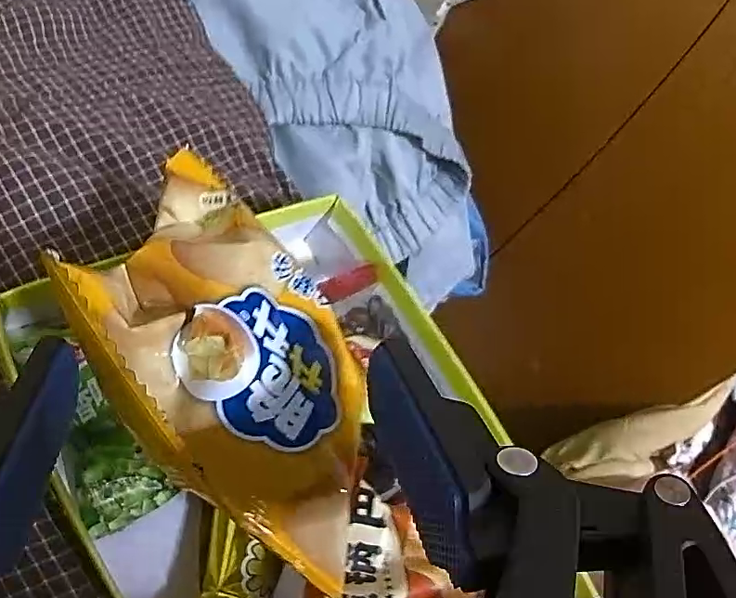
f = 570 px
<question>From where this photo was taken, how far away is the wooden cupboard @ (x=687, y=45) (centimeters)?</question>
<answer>about 61.9 centimeters</answer>
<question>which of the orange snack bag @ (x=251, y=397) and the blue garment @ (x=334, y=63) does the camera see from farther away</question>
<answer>the blue garment</answer>
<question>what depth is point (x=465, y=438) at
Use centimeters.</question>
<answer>about 9.0 centimeters</answer>
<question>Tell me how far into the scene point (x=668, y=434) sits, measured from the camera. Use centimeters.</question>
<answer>about 79.4 centimeters</answer>
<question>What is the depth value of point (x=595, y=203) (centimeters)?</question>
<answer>about 80.0 centimeters</answer>
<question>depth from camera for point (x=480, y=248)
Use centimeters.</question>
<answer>about 68.5 centimeters</answer>
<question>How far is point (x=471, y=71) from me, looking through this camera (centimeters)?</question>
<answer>about 83.4 centimeters</answer>
